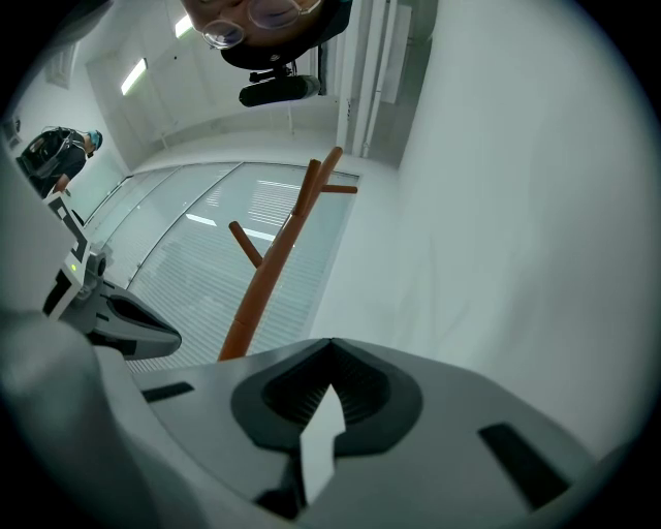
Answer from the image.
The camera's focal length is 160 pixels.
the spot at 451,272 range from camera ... 10 inches
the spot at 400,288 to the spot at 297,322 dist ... 13 inches
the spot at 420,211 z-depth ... 17 inches
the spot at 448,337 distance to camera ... 8 inches
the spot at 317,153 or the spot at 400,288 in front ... The spot at 400,288
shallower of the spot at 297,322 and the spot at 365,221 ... The spot at 297,322
